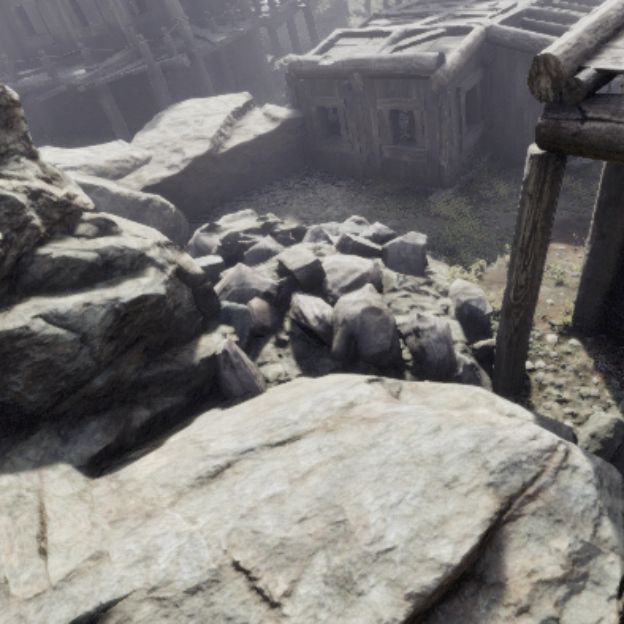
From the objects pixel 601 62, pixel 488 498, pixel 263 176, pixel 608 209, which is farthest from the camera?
pixel 263 176

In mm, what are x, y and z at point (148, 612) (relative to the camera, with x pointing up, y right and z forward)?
(-2315, -1229, 4040)

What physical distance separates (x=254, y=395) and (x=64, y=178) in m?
3.83

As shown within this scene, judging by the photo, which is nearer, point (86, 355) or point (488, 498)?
point (488, 498)

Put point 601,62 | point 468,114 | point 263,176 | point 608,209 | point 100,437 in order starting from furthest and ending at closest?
point 263,176
point 468,114
point 608,209
point 100,437
point 601,62

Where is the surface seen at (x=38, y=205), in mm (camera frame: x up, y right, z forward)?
(1241, -3132, 6489)

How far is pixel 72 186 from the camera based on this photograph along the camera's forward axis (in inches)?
293

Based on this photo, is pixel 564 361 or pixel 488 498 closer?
pixel 488 498

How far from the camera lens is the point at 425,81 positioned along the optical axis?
11.5 m

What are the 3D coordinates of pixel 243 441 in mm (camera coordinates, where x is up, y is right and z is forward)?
(-1363, -686, 5436)

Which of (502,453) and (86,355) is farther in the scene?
(86,355)

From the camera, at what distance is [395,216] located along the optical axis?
11981mm

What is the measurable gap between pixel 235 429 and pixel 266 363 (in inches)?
73.4

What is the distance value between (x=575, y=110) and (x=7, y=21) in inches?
844

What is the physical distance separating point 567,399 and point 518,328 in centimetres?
147

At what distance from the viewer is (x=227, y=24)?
68.6 ft

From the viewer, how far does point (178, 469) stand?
536cm

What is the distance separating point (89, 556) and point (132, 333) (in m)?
2.76

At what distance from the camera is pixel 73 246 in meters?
6.59

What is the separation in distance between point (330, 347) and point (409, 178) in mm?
7297

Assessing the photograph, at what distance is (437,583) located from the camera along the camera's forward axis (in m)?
3.67

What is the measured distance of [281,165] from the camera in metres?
14.9

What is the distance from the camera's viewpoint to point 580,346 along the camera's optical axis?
7482 mm
